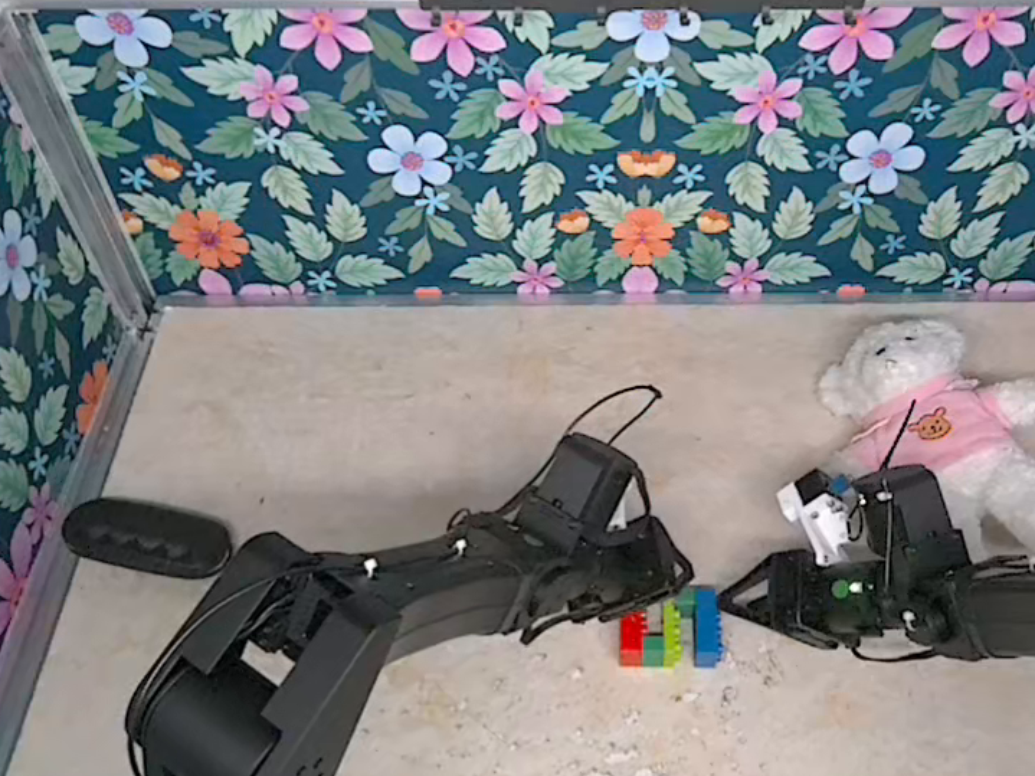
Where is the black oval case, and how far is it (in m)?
(160, 539), 0.985 m
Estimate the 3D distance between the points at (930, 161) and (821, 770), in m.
0.63
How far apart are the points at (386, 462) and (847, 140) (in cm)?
58.5
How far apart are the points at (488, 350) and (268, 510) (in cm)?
29.6
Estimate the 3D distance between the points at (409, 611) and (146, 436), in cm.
66.4
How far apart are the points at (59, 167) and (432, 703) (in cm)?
66.8
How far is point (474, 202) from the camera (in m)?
1.16
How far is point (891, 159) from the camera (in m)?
1.12
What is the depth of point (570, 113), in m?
1.07
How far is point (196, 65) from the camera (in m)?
1.02
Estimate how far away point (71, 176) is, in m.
1.09
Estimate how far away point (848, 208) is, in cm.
116.4
